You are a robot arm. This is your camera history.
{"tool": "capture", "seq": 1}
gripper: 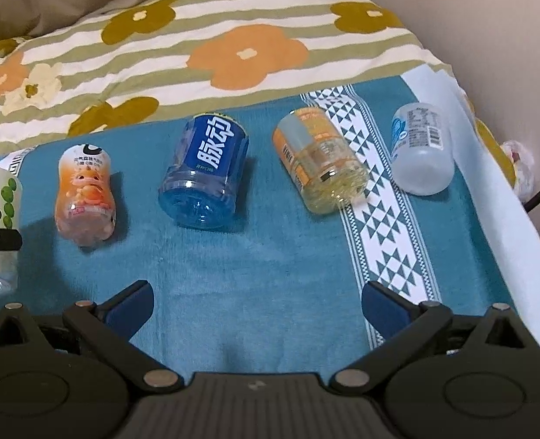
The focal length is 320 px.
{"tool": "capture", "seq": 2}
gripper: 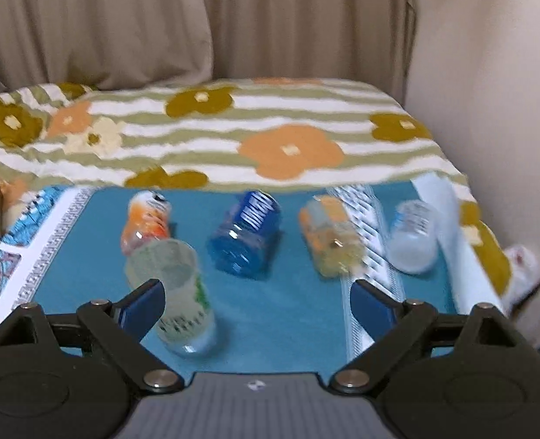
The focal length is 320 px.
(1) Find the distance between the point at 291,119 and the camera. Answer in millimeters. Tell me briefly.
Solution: About 1019 mm.
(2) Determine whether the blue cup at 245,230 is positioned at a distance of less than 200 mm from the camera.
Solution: no
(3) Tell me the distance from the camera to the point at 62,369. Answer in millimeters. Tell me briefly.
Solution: Looks like 52 mm.
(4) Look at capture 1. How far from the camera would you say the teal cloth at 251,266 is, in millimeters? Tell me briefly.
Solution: Looks like 270 mm.
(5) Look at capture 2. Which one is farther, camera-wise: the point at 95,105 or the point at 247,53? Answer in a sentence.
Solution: It would be the point at 247,53.
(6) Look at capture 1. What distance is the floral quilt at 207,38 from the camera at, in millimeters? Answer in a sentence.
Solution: I'd estimate 763 mm.
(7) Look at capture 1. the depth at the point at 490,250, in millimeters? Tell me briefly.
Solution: 250 mm, roughly.
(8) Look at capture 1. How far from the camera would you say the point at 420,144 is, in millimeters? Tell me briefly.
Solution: 254 mm or so.
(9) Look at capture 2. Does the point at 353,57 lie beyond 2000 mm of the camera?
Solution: no
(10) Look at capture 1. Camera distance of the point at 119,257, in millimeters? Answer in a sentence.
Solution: I'd say 278 mm.
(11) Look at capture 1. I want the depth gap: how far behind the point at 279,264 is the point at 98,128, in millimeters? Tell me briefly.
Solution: Estimated 363 mm.
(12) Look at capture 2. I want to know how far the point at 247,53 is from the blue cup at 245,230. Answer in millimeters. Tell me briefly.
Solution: Best guess: 1262 mm.
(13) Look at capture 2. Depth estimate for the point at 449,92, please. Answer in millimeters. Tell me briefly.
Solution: 994 mm or so.
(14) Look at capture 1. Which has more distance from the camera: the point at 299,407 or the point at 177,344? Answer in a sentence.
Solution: It's the point at 177,344.
